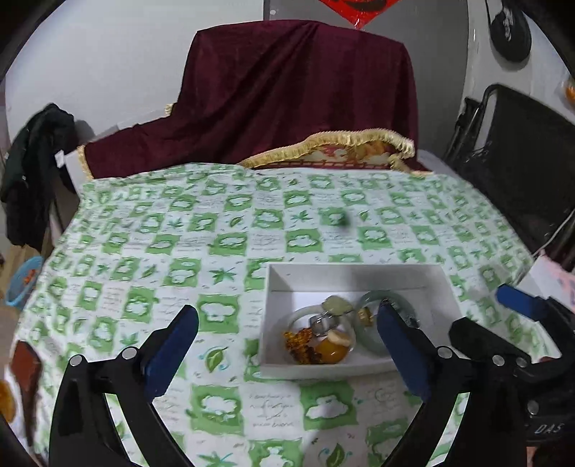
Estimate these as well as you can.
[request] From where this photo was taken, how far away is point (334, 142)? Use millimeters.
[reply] 385mm
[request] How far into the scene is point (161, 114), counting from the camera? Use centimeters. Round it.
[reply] 57cm
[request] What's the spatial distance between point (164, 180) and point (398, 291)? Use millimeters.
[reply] 425mm
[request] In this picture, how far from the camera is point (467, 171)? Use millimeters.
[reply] 540mm
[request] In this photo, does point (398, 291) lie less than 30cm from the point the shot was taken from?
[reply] yes
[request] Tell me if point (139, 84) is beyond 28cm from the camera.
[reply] yes
